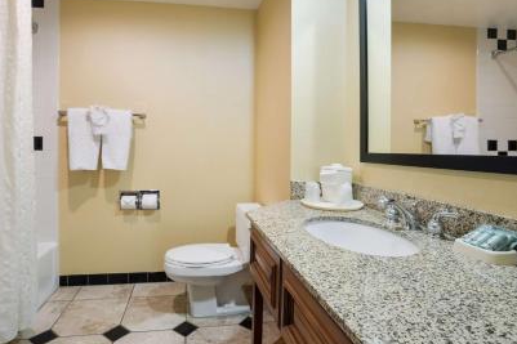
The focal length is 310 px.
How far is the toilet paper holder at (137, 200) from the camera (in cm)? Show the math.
Endpoints: (119, 200), (160, 200)
Actual size: about 31.2 cm
Size in pixels = 160 - 119 = 41 px
Depth = focal length * actual size / size in pixels = 310 * 31.2 / 41 = 235.9 cm
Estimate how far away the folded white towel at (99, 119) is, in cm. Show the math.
Endpoints: (98, 106), (98, 136)
Actual size: about 20.6 cm
Size in pixels = 136 - 106 = 30 px
Depth = focal length * actual size / size in pixels = 310 * 20.6 / 30 = 212.9 cm
